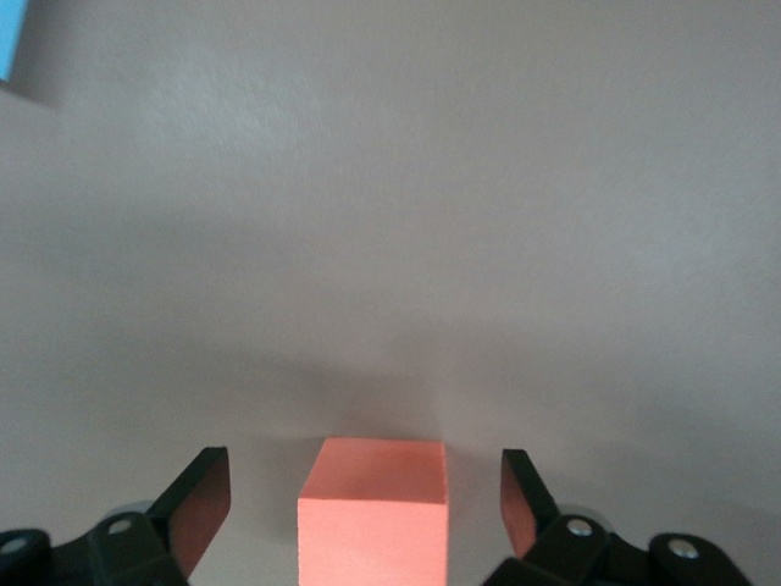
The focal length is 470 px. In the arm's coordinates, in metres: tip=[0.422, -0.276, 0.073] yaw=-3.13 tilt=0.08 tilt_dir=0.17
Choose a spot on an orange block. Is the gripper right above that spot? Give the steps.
Orange block: pixel (372, 501)
Where the gripper would land: (386, 401)
Error right in the image ≈ 0.000 m
Error up in the image ≈ -0.023 m
Image right, in the arm's axes = (cos(yaw), sin(yaw)) = (cos(-3.13), sin(-3.13)) = (-1.000, -0.012)
Image up, in the arm's axes = (-sin(yaw), cos(yaw)) = (0.012, -1.000)
Move = error right · image right + error up · image up = 0.000 · (-1.000, -0.012) + (-0.023) · (0.012, -1.000) = (0.000, 0.023) m
Target = tip + move = (0.422, -0.276) + (0.000, 0.023) = (0.422, -0.253) m
Length of the move = √(0.000² + 0.023²) = 0.023 m
Lined up (within 0.02 m)? 0.023 ≥ 0.02, so no
